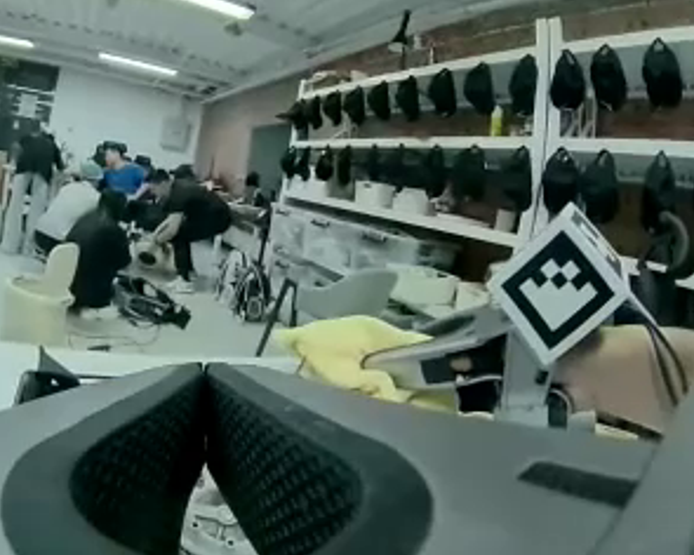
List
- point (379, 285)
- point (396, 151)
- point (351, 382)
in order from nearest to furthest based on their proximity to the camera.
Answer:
point (351, 382) → point (379, 285) → point (396, 151)

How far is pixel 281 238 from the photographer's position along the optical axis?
9.816 ft

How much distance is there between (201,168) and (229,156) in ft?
1.65

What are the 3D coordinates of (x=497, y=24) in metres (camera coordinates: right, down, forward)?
(1.247, -1.709, 2.308)

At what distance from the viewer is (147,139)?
383.9 cm

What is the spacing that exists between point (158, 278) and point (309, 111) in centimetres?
199.4

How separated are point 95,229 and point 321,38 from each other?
3507 millimetres

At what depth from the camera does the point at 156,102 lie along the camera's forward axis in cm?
374.4

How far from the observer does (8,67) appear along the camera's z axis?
2480 mm

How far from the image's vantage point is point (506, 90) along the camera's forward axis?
1922 mm

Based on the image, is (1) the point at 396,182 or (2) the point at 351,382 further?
(1) the point at 396,182

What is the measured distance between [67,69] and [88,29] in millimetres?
627

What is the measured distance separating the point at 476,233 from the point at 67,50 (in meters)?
4.83

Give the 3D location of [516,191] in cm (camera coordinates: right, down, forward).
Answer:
(77.1, -34.5, 163.5)

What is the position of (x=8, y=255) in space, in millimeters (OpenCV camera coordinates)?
(-2840, -35, 2144)

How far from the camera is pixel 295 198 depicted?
312.5 cm

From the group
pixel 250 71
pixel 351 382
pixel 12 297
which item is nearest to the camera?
pixel 351 382

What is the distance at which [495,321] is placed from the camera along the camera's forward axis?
276mm

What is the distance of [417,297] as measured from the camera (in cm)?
206.7

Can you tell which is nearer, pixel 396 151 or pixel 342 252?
pixel 396 151

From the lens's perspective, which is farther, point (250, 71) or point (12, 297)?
point (250, 71)

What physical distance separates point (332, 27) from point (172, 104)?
2300mm

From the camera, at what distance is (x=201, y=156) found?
4.47 metres
